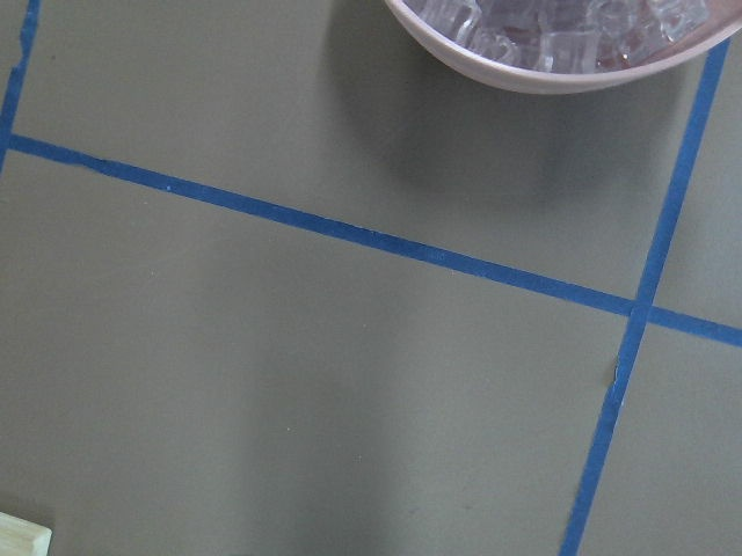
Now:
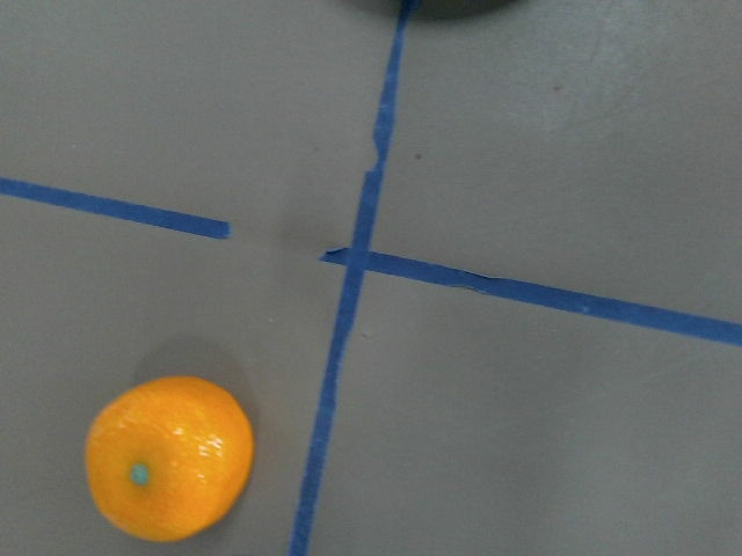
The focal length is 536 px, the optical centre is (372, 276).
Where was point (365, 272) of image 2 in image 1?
[7, 150]
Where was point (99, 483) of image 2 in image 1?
out of view
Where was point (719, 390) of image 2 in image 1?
[257, 253]
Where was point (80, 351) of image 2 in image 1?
out of view
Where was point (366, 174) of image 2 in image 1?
[12, 69]
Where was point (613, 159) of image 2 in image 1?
[197, 71]
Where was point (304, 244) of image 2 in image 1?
out of view
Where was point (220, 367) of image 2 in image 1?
out of view
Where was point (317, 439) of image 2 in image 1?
out of view
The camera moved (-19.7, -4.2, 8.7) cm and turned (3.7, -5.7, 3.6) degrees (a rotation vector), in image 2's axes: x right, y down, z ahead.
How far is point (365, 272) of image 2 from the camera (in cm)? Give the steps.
Match in image 1: (7, 150)
Lens distortion: small
Corrected for the turn = (7, 150) rotated by (-3.7, 5.7, -3.6) degrees = (78, 212)
Shift in x = 78 - 365 = -287 px
Pixels from centre = 78 - 372 = -294 px
Depth = (focal length * move right - pixels from centre * move ahead) / shift = (536 * (-19.7) - (-294) * 8.7) / (-287) = (-10559.2 - (-2557.8)) / (-287) = -8001.4 / (-287) = 27.9 cm
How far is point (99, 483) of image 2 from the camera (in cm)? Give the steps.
Match in image 1: out of view, so can't triangulate
Estimated depth ~ 23.8 cm
